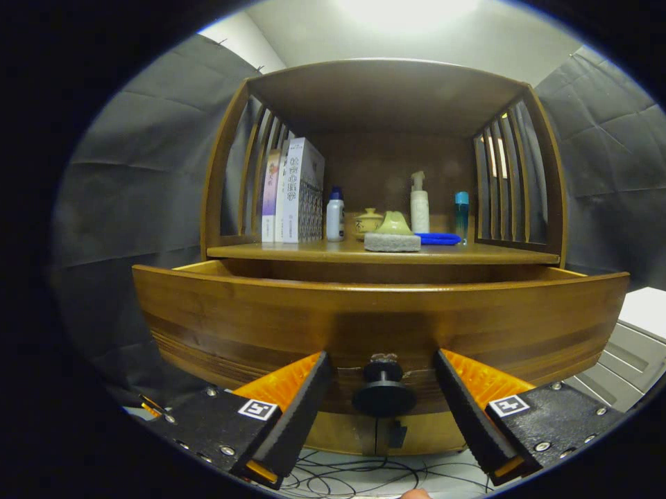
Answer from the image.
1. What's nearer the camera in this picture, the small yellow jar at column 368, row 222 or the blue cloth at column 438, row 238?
Should be the blue cloth.
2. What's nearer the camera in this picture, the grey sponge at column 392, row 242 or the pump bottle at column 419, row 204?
Should be the grey sponge.
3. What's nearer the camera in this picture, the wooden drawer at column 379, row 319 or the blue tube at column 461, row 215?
Should be the wooden drawer.
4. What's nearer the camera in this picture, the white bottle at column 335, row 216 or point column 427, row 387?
Should be point column 427, row 387.
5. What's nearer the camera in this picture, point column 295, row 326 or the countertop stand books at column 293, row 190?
Should be point column 295, row 326.
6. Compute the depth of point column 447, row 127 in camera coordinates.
Looks like 0.471 meters.
